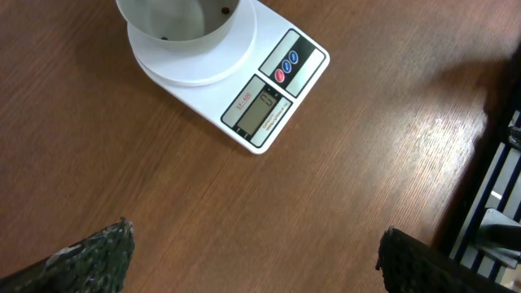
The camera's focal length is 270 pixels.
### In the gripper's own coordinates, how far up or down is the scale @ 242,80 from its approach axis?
0.8cm up.

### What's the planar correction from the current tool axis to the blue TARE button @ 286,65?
3.1cm right; 2.2cm up.

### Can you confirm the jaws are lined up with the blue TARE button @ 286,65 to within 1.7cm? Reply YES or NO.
NO.

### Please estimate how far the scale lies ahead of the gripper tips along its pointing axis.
23.1cm.

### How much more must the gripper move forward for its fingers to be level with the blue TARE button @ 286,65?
24.9cm.

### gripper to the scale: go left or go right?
Left.

